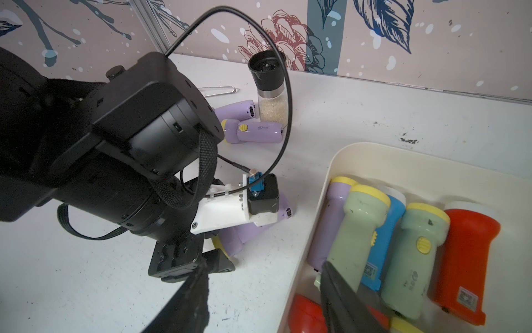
### Swinging the camera right or left would put the cream-white tray at pixel (431,170) farther from the centre of view. Which is it?
[A] right
[B] left
B

### Which way should the camera pan to bring the cream-white tray at pixel (431,170) to the centre of the view, right or left?
[A] left
[B] right
B

